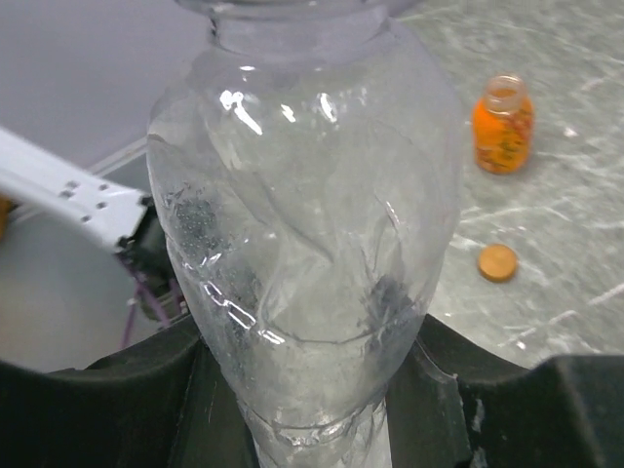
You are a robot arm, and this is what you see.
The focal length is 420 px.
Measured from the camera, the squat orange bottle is 42.3 centimetres away.
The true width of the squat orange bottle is 6.0 centimetres.
